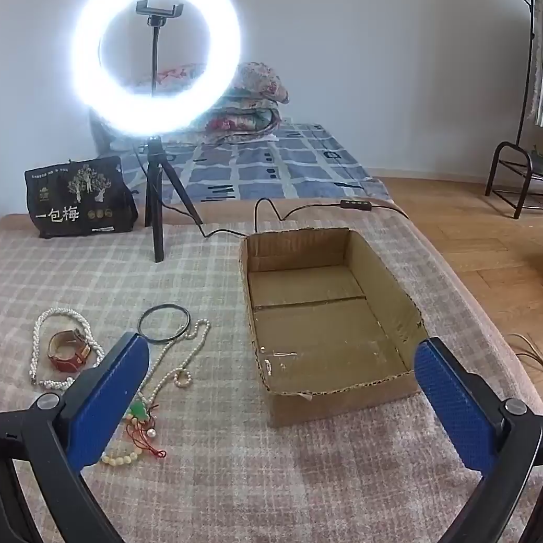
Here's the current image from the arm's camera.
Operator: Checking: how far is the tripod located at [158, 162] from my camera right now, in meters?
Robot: 0.502 m, roughly.
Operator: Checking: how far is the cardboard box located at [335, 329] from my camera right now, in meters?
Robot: 0.374 m, roughly.
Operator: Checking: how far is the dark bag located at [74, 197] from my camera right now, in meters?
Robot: 0.535 m, roughly.
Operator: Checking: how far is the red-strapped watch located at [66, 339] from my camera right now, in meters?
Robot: 0.333 m, roughly.
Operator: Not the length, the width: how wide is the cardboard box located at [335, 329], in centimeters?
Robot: Around 19.0 cm across.
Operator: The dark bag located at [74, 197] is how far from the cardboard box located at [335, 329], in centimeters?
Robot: Just about 53.1 cm.
